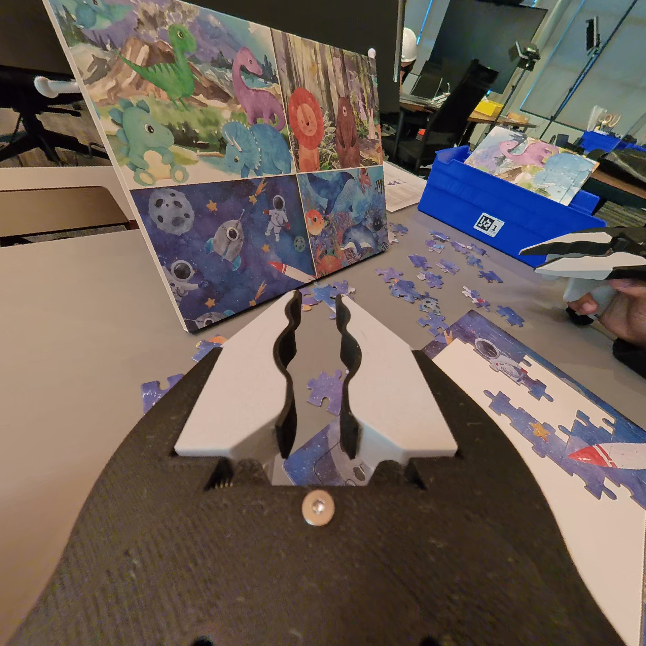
The camera's distance to the grey counter at <70, 349> comes out to 201 millimetres.
Straight-line distance, the point at <172, 43> to the grey counter at <70, 349>: 229 millimetres.
The estimated depth of the point at <436, 381> from the camera is 83 millimetres.
The point at <461, 274> is at a depth of 414 millimetres.
